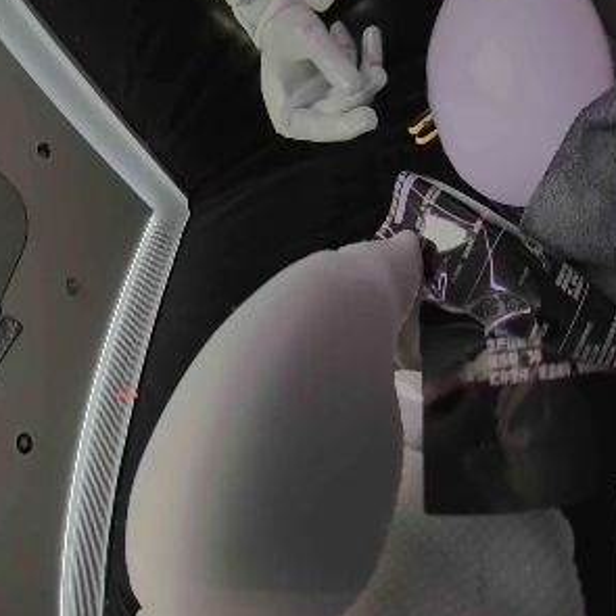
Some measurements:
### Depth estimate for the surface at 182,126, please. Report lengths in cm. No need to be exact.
134

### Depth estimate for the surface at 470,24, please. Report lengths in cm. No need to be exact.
14

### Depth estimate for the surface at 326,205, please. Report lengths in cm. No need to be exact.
104

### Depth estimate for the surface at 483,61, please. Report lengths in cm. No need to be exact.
14

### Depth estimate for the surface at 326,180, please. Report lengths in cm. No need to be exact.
109

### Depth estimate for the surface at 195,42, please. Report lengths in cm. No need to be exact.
101

